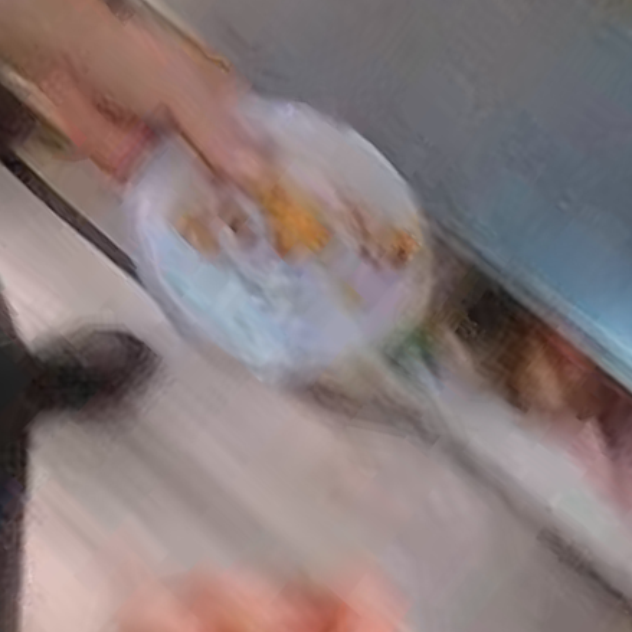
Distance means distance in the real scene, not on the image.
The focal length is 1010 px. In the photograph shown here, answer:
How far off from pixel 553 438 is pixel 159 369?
2.054 feet

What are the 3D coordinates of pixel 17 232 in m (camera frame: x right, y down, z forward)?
(-0.453, -0.127, 1.519)

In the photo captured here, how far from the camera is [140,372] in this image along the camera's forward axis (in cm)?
151.3

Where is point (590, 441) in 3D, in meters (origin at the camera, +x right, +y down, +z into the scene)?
(0.302, 0.138, 1.125)

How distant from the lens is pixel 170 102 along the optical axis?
1.725 ft

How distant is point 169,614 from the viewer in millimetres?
1403

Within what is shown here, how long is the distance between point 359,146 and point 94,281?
3.452ft

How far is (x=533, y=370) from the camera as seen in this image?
1.132 meters

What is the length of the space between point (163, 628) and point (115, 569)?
10.8cm

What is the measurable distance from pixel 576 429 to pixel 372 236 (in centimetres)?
68.9

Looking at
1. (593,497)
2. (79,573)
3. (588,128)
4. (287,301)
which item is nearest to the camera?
(287,301)

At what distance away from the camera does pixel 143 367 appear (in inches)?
59.63

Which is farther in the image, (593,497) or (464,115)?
(593,497)

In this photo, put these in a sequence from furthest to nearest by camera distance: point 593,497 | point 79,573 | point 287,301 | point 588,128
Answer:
point 79,573, point 593,497, point 588,128, point 287,301

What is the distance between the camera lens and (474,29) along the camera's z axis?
0.943m

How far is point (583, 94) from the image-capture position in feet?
3.005

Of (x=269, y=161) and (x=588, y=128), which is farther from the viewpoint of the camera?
(x=588, y=128)

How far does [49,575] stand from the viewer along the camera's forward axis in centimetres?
140.2

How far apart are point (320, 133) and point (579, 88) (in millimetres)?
460

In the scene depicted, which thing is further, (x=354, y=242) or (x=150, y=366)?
(x=150, y=366)

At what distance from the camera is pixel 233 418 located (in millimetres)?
1506

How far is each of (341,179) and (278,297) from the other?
0.077 m

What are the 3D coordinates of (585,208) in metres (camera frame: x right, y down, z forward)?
(0.246, -0.099, 0.935)
